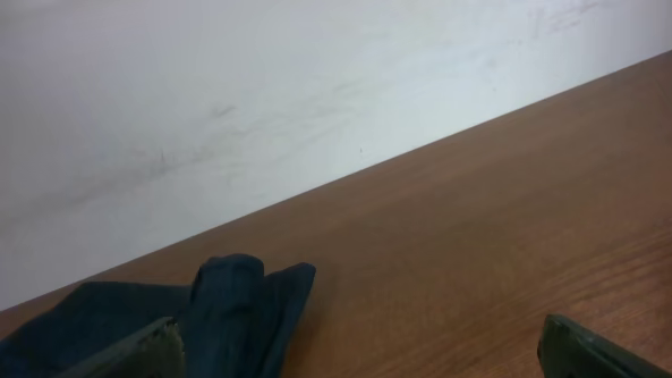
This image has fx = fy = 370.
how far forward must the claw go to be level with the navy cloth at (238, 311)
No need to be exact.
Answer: Approx. 15 centimeters
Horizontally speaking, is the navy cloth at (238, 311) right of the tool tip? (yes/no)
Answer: No
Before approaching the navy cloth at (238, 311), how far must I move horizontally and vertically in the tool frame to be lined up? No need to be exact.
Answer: 10 centimeters left and 13 centimeters down
